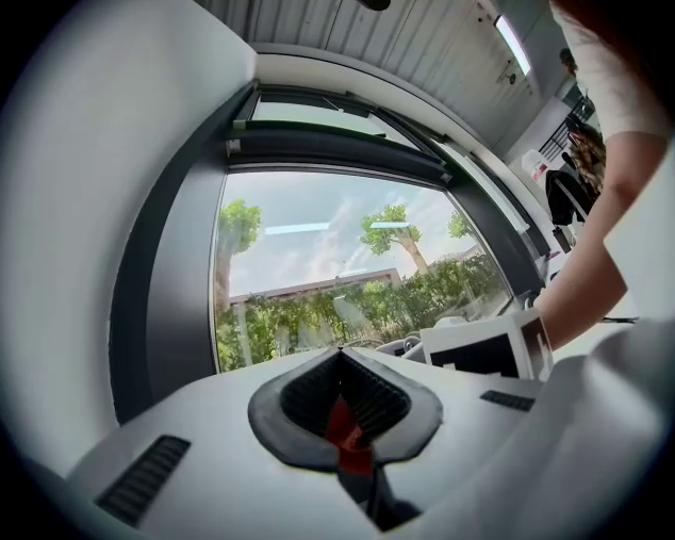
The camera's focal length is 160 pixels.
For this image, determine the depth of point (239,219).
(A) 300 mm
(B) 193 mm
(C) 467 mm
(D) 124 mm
A
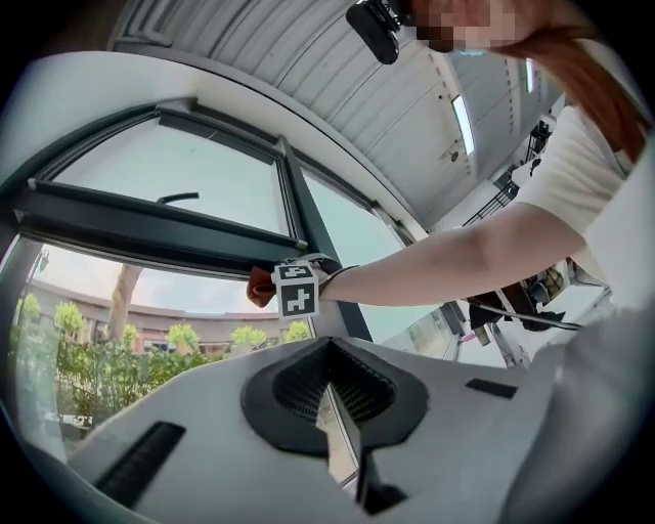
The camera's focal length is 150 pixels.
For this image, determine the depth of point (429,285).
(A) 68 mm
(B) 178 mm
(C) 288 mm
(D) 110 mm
B
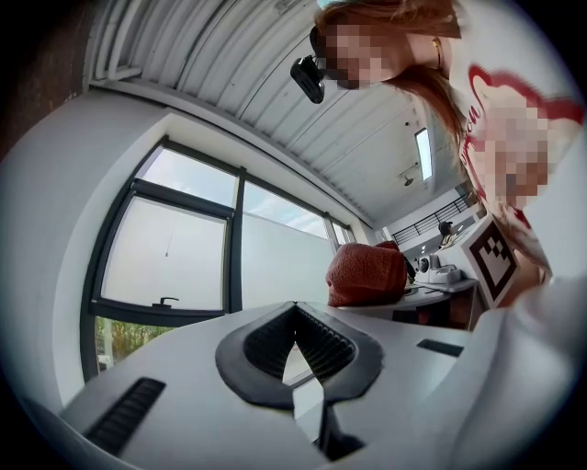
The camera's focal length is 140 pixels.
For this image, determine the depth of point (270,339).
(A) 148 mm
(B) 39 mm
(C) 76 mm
C
